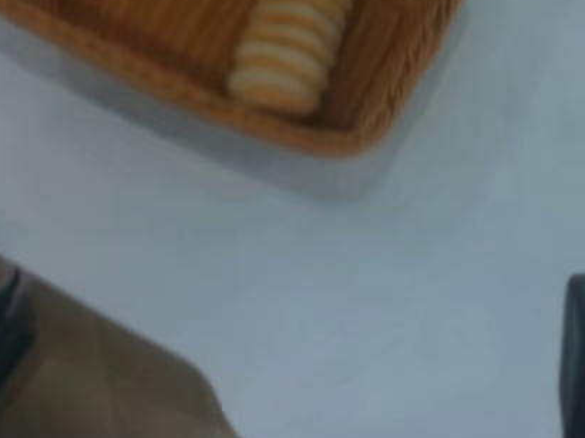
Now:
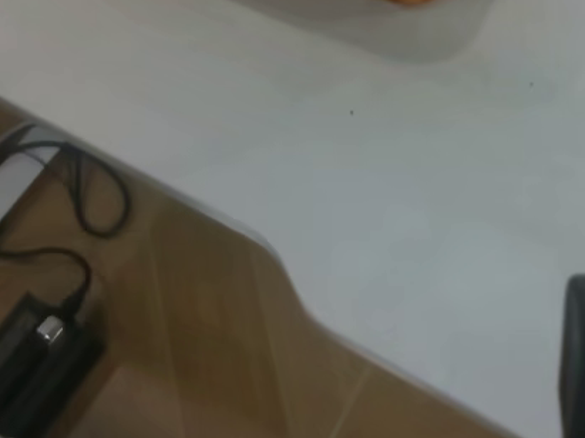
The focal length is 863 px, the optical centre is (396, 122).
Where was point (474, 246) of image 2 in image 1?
[376, 375]
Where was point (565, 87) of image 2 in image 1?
[457, 228]
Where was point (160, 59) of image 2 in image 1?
[107, 198]
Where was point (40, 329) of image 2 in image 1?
out of view
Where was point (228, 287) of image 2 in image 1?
hidden
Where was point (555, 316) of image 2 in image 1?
[439, 435]
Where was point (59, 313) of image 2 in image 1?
out of view
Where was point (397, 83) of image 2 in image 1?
[316, 223]
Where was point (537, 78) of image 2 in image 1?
[434, 220]
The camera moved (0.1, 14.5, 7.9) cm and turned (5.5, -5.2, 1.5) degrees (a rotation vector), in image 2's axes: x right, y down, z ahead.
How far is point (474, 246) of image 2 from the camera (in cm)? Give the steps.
Same point in image 1: (376, 375)
Lens distortion: small
With the camera's turn undone = (376, 375) rotated by (-5.5, 5.2, -1.5) degrees = (463, 468)
Parallax in y = 468 - 246 = 222 px
Pixels from centre = 468 - 122 = 346 px
Depth = (focal length * move down - pixels from centre * move ahead) / parallax = (863 * 14.5 - 346 * 7.9) / 222 = (12513.5 - 2733.4) / 222 = 9780.1 / 222 = 44.1 cm
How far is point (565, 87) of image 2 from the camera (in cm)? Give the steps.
Same point in image 1: (457, 228)
Lens distortion: small
With the camera's turn undone = (457, 228) rotated by (-5.5, 5.2, -1.5) degrees = (542, 312)
Parallax in y = 312 - 87 = 225 px
Pixels from centre = 312 - 122 = 190 px
Depth = (focal length * move down - pixels from centre * move ahead) / parallax = (863 * 14.5 - 190 * 7.9) / 225 = (12513.5 - 1501) / 225 = 11012.5 / 225 = 48.9 cm
